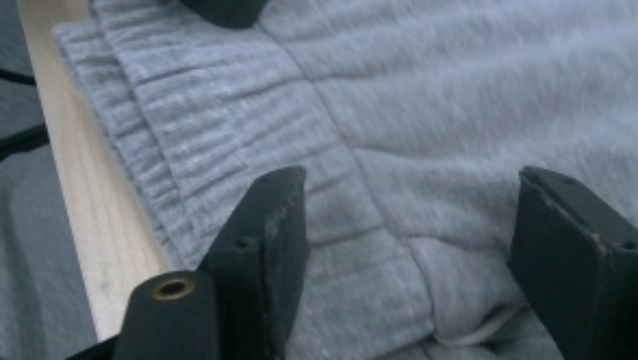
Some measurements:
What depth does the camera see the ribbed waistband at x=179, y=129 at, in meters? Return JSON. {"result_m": 0.124}
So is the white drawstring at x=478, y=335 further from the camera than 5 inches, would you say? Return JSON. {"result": false}
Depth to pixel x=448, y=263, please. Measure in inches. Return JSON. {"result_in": 3.8}
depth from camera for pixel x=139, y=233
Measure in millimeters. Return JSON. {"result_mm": 150}
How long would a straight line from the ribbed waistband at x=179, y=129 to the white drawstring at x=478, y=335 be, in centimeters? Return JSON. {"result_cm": 8.7}
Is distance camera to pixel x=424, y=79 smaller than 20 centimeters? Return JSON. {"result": true}
